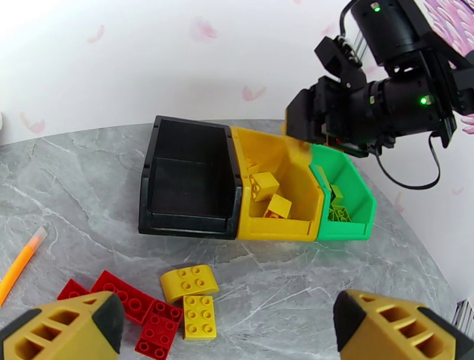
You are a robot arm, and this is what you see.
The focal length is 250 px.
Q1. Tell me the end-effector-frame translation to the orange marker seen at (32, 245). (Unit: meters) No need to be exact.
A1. 0.25 m to the left, then 0.08 m down, then 0.11 m forward

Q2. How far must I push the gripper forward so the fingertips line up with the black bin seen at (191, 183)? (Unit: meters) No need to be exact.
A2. 0.29 m

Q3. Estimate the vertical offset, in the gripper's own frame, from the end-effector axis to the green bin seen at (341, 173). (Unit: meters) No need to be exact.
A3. 0.10 m down

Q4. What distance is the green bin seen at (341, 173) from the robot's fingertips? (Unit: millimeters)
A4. 423 mm

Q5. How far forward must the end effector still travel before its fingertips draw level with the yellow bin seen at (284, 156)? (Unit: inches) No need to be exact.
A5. 14 in

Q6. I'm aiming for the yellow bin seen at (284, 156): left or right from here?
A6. right

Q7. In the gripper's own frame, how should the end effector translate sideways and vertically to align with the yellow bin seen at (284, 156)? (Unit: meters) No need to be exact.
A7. 0.10 m to the right, then 0.07 m down

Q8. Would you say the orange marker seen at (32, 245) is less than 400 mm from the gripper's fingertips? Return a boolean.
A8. true

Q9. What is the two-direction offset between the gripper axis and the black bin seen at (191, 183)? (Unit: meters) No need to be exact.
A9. 0.06 m to the left, then 0.09 m down

